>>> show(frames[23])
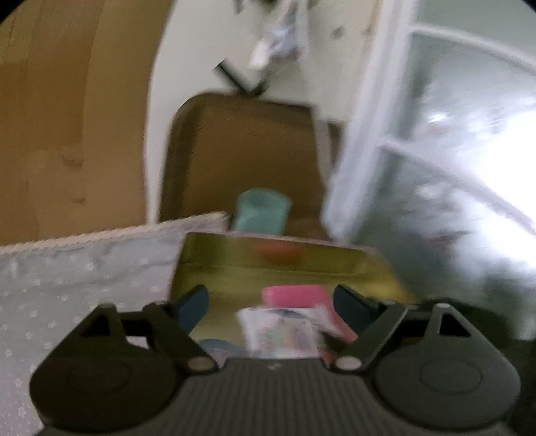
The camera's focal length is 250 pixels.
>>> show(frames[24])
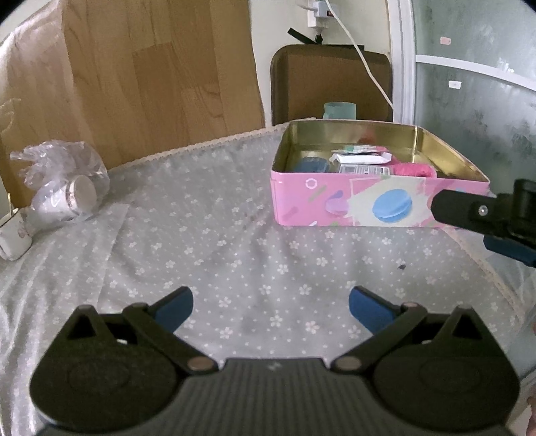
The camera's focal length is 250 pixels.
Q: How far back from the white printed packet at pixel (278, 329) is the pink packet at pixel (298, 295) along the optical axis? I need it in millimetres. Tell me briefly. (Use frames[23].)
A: Roughly 66 millimetres.
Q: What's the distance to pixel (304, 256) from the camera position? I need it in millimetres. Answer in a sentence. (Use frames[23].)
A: Its depth is about 403 millimetres.
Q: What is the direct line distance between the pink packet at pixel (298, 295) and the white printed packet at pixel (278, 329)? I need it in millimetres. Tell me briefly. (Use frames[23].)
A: About 75 millimetres apart.
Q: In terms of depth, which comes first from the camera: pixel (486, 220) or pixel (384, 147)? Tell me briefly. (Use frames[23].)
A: pixel (486, 220)
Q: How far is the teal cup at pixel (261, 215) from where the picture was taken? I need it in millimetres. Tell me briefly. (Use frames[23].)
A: Looks like 423 millimetres.
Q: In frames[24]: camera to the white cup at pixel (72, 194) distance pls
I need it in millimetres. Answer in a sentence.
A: It's 371 millimetres away.
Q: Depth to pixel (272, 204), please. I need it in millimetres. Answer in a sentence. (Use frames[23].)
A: I'd say 433 millimetres.
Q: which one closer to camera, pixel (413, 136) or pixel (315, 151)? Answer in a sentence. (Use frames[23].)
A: It looks like pixel (413, 136) is nearer.
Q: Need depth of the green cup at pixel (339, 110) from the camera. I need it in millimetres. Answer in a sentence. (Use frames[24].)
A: The depth is 531 millimetres.
